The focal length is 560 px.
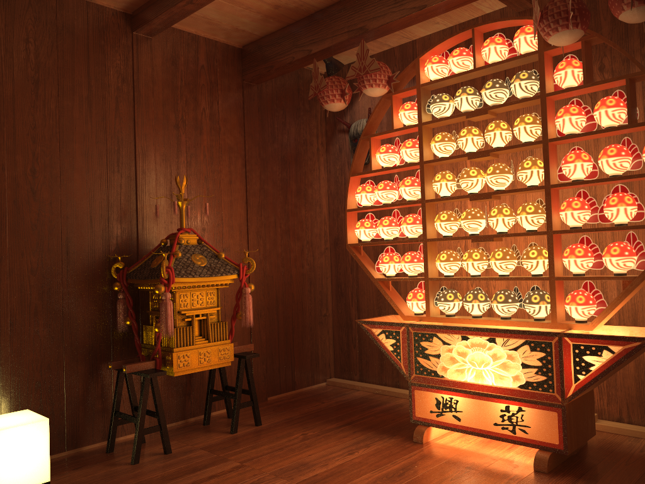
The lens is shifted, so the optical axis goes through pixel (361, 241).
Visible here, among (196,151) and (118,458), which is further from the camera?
(196,151)

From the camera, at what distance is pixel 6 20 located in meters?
2.88

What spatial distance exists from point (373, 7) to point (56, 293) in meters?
2.35

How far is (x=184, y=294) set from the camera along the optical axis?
3.05m

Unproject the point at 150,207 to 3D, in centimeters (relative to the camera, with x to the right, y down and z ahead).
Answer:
(-129, -21, 340)

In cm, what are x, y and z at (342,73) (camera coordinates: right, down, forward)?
(-15, -135, 445)

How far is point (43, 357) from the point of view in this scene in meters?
2.92

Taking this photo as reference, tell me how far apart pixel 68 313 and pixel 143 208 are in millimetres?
732

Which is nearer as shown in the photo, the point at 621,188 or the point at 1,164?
the point at 621,188

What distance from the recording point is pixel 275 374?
4.06 meters

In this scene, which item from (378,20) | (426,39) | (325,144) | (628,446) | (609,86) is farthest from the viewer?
(325,144)

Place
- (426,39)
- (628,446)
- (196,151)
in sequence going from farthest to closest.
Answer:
(426,39) > (196,151) > (628,446)

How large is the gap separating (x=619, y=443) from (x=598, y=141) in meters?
1.61

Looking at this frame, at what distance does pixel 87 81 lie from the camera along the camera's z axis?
10.4 ft

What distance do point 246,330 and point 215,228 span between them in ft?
2.45

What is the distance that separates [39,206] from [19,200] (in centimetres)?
10

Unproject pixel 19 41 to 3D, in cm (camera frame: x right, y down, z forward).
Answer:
(-179, -105, 292)

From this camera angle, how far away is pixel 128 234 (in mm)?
3299

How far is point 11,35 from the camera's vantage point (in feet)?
9.48

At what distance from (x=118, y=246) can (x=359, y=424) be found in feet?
5.79

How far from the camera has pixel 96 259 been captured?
10.3ft

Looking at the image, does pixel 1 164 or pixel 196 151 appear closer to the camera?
pixel 1 164

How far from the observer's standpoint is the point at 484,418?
276 centimetres
